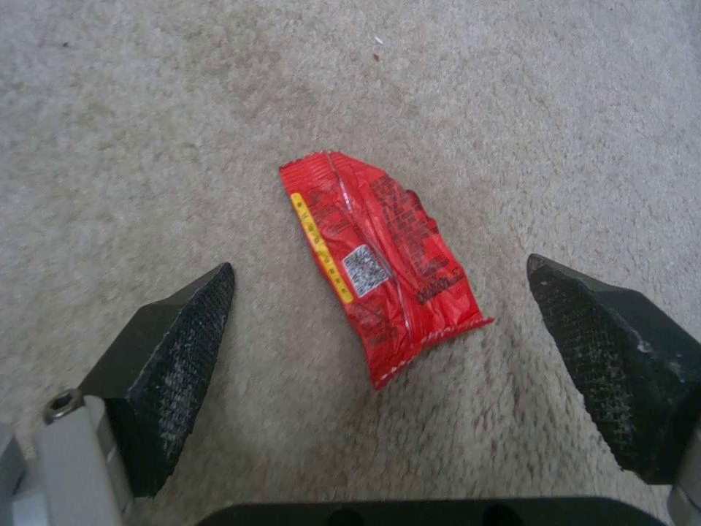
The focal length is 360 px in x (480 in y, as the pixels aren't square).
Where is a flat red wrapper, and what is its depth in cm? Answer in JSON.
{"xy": [380, 266], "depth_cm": 13.9}
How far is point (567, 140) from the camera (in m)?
0.205
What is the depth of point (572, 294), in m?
0.106
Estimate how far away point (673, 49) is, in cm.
26.8
